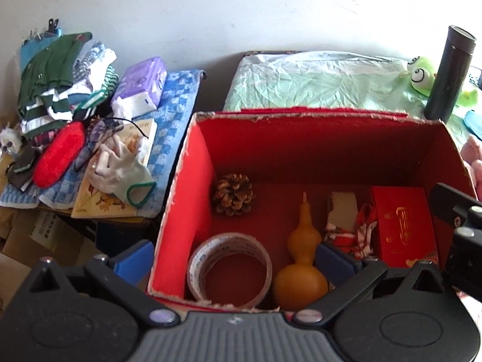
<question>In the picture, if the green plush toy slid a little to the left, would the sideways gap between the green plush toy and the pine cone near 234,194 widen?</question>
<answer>no</answer>
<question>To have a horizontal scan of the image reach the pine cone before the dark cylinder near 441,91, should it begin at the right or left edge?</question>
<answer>left</answer>
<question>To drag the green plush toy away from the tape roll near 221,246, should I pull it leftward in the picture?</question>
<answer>no</answer>
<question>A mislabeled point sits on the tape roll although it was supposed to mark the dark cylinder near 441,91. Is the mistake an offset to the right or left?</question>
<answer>left</answer>
